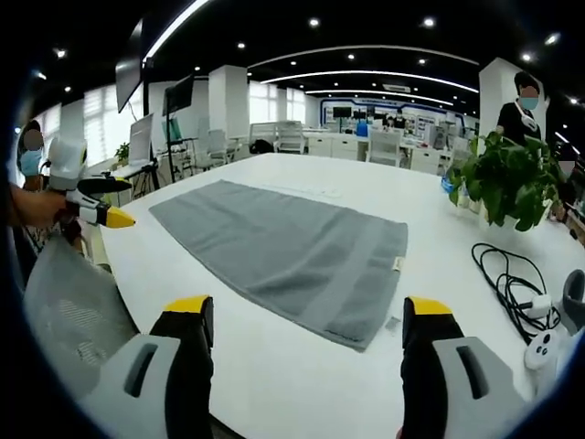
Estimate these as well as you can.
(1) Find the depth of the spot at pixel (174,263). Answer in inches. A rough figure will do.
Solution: 12 in.
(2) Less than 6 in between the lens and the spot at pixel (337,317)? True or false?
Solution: False.
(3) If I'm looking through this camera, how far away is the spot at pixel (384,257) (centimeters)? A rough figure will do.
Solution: 33 cm.
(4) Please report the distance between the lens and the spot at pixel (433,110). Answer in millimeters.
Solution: 4855 mm.
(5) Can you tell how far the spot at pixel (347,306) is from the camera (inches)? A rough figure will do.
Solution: 9 in.
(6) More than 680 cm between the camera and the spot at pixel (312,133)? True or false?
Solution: False.
